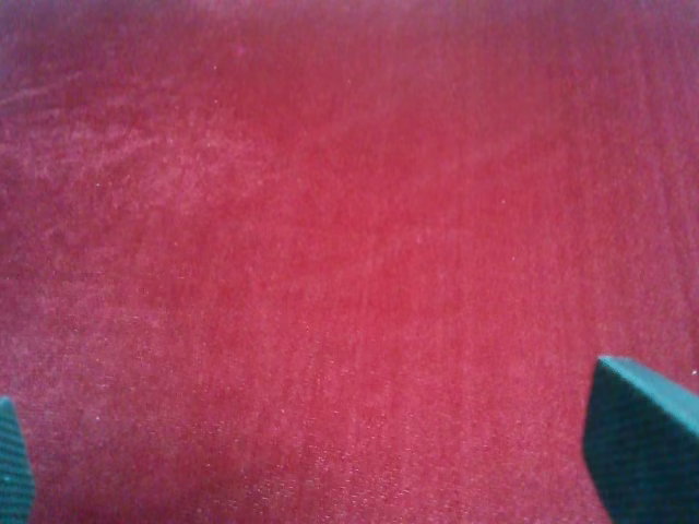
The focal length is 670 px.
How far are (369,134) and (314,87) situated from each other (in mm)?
67

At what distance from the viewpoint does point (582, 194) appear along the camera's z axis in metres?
0.452

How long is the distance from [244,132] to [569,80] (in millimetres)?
249

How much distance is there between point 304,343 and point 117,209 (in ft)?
0.552

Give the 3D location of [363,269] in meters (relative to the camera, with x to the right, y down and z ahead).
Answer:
(0.005, -0.004, 0.424)

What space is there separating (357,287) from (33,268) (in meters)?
0.209

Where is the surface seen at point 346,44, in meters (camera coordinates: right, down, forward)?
(-0.007, -0.188, 0.546)

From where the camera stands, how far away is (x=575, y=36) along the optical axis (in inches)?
21.28

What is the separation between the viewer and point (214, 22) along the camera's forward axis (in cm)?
56.7

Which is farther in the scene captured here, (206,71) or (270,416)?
(206,71)

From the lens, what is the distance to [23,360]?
1.303 feet

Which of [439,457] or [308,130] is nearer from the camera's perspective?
[439,457]

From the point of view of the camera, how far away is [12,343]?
40.4cm

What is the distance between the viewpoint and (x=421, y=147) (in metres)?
0.480

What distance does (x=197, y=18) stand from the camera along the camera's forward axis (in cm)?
57.1

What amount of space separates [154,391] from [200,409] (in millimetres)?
30

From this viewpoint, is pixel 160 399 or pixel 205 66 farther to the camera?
pixel 205 66

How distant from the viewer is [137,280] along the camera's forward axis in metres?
0.425

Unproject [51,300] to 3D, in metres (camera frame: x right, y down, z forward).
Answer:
(-0.189, 0.015, 0.419)

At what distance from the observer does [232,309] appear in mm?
411

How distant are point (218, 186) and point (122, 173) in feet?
0.233
